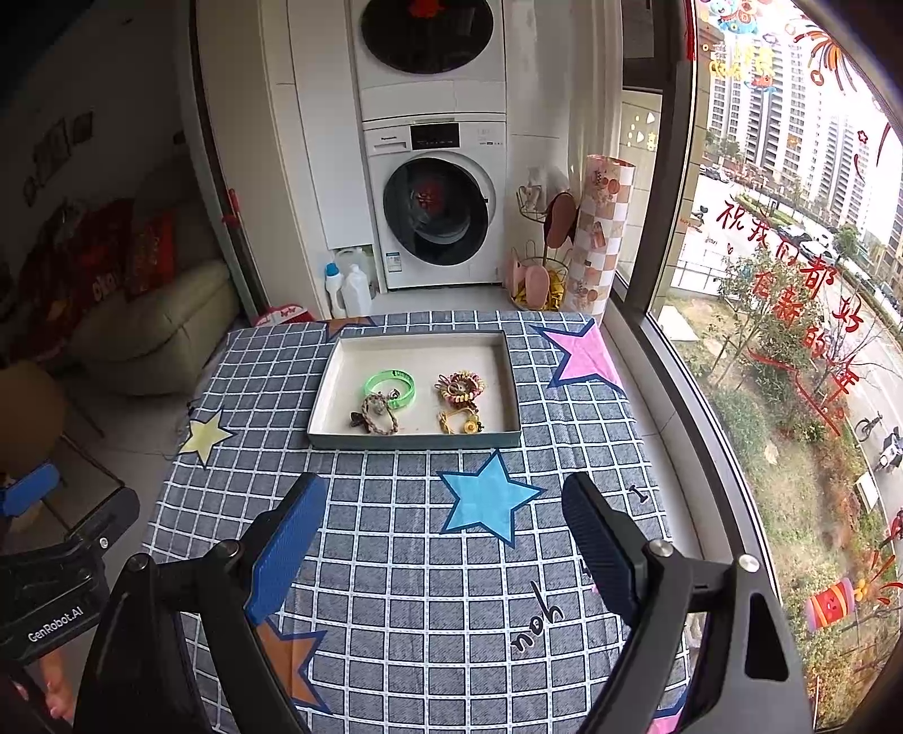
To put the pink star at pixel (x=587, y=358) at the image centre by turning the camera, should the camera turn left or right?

right

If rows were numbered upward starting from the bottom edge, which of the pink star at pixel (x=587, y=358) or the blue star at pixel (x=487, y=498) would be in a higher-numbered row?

the pink star

